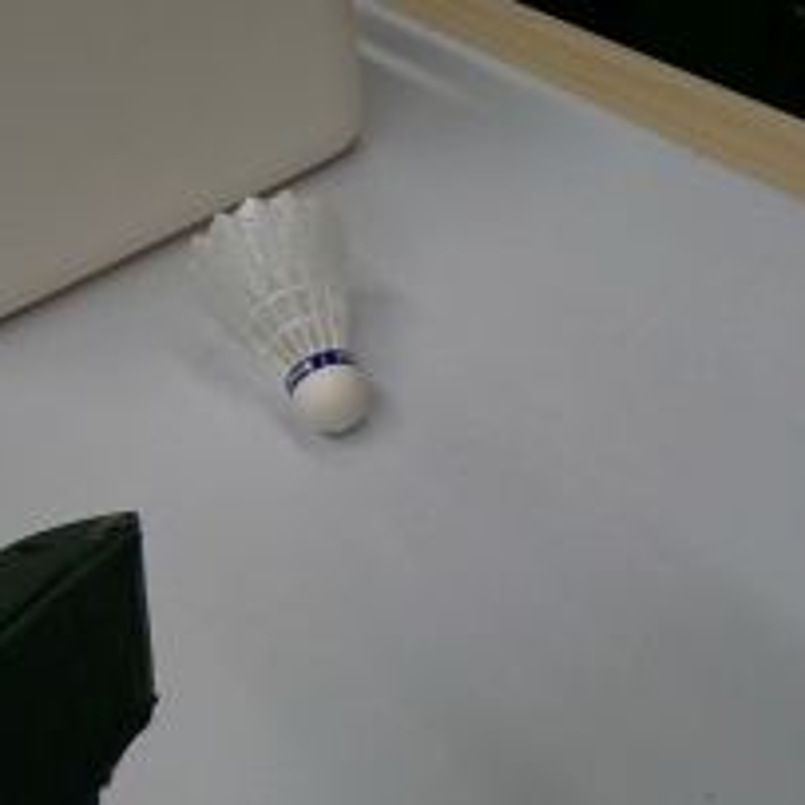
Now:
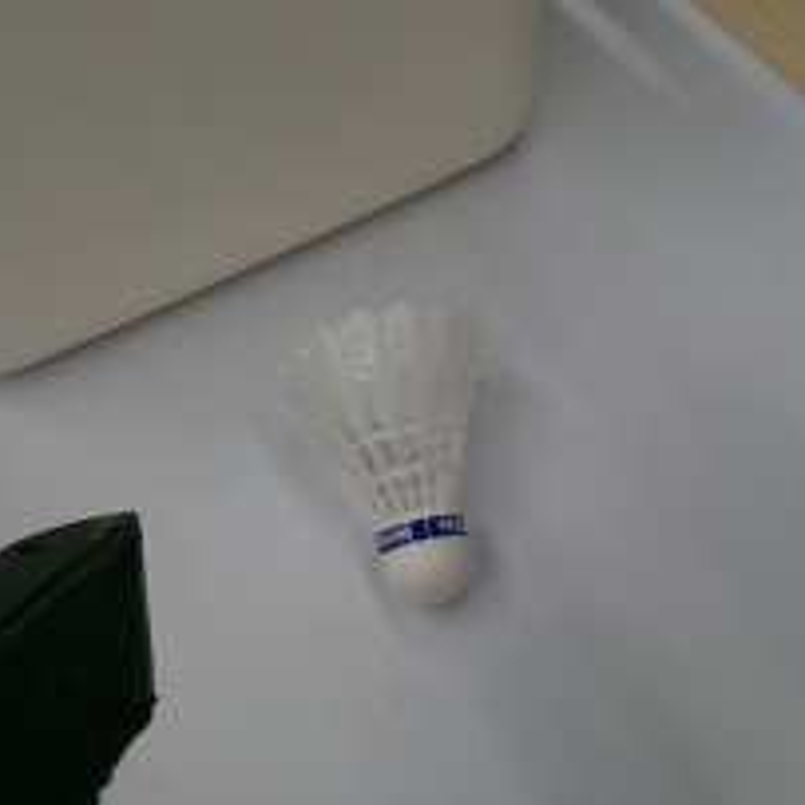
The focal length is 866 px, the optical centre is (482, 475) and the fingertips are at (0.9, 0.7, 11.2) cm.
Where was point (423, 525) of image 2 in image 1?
[321, 358]
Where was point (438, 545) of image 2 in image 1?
[335, 371]
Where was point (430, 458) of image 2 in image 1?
[321, 308]
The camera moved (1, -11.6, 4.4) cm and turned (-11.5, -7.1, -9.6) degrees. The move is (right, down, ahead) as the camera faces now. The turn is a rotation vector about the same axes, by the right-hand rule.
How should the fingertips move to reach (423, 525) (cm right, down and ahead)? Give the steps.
In image 1: (321, 358)
Lens distortion: small
With the camera's turn undone = (321, 358) rotated by (11.5, 7.1, 9.6) degrees = (462, 160)
Shift in y = 160 - 525 = -365 px
Pixels from centre = 160 - 475 = -315 px
Depth = (focal length × move down - pixels from centre × move ahead) / shift = (866 × (-11.6) - (-315) × 4.4) / (-365) = (-10045.6 - (-1386)) / (-365) = -8659.6 / (-365) = 23.7 cm
Right of the camera = (x - centre x) × depth / focal length = (423 - 482) × 23.7 / 866 = -1.6 cm
Down from the camera = (y - centre y) × depth / focal length = (525 - 475) × 23.7 / 866 = 1.4 cm
From the fingertips = (right, down, depth) - fingertips = (-1.6, 1.4, 23.7) - (0.9, 0.7, 11.2) = (-2.5, 0.7, 12.5) cm
Would the fingertips close on that exact spot? no
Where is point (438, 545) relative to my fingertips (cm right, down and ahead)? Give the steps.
In image 1: (335, 371)
Lens distortion: small
With the camera's turn undone = (335, 371) rotated by (11.5, 7.1, 9.6) degrees = (474, 176)
Shift in y = 176 - 545 = -369 px
Pixels from centre = 176 - 475 = -299 px
Depth = (focal length × move down - pixels from centre × move ahead) / shift = (866 × (-11.6) - (-299) × 4.4) / (-369) = (-10045.6 - (-1315.6)) / (-369) = -8730 / (-369) = 23.7 cm
Right of the camera = (x - centre x) × depth / focal length = (438 - 482) × 23.7 / 866 = -1.2 cm
Down from the camera = (y - centre y) × depth / focal length = (545 - 475) × 23.7 / 866 = 1.9 cm
From the fingertips = (right, down, depth) - fingertips = (-1.2, 1.9, 23.7) - (0.9, 0.7, 11.2) = (-2.1, 1.2, 12.5) cm
Would the fingertips close on that exact spot? no
